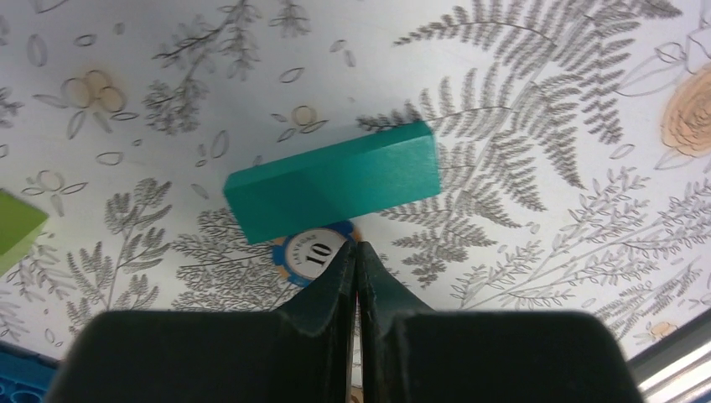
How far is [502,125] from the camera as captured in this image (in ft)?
0.447

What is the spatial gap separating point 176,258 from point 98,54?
0.080 m

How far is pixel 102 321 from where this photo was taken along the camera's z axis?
1.32 inches

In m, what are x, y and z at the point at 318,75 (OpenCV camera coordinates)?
(-0.014, -0.043, 0.121)

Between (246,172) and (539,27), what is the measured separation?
0.369ft

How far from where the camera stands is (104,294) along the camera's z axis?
0.158 metres

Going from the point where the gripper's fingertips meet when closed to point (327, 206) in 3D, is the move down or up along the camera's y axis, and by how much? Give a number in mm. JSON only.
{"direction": "up", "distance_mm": 18}

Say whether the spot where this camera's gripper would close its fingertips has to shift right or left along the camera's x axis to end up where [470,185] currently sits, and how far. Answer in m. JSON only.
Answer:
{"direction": "right", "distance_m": 0.047}

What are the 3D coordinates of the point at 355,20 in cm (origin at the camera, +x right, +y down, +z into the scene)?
(-0.1, -5.8, 11.3)

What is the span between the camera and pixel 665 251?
0.592 feet

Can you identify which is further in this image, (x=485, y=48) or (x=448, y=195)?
(x=448, y=195)

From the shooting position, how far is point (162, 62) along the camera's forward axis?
0.372 feet

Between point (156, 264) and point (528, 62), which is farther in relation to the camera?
point (156, 264)

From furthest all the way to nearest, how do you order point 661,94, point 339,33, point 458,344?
point 661,94 > point 339,33 > point 458,344

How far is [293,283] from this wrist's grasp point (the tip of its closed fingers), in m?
0.036

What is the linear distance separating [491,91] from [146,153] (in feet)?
0.411

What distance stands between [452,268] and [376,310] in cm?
10.1

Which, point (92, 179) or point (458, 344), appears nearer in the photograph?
point (458, 344)

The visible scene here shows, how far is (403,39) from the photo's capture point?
0.386 feet

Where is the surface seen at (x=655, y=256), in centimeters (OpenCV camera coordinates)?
(15.0, 2.6, 18.2)

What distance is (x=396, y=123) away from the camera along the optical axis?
13.2cm

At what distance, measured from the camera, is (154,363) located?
3.1 cm

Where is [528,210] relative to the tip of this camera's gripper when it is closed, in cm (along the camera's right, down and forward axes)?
(7.5, -1.6, 0.9)

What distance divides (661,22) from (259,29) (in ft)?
0.444

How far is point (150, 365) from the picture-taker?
31 millimetres

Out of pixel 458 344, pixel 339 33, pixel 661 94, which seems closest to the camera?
pixel 458 344

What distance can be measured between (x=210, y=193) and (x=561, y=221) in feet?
0.497
